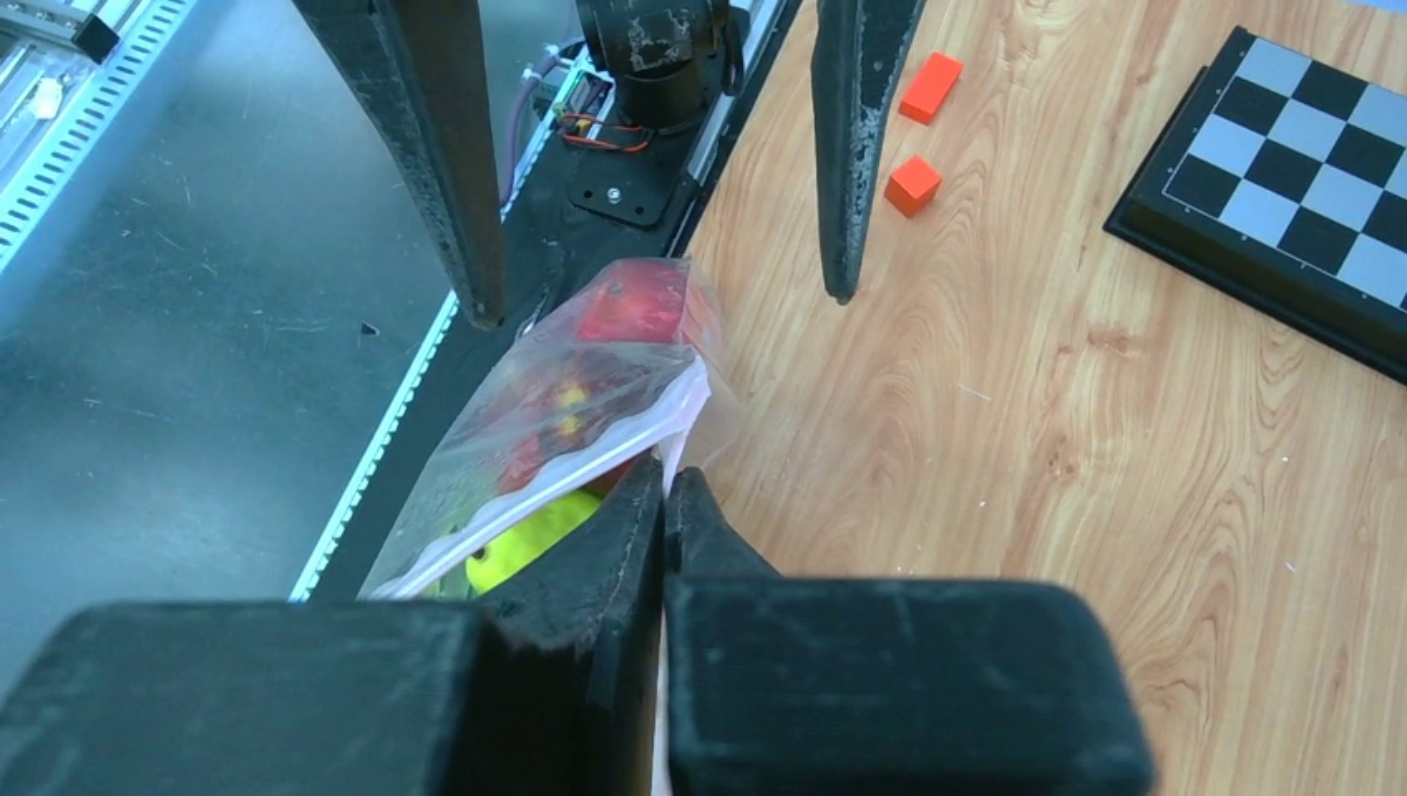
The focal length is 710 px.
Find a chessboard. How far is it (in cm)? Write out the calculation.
Location: (1311, 181)
Endpoints: (1255, 304), (1368, 82)
Size in pixels = sqrt((1368 - 1255)**2 + (304 - 82)**2) = 249 px
Actual size ~ 16.0 cm
Depth = focal length * actual size / size in pixels = 710 * 16.0 / 249 = 45.6 cm
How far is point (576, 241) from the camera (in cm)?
50.1
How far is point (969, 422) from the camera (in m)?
0.447
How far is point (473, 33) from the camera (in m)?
0.153
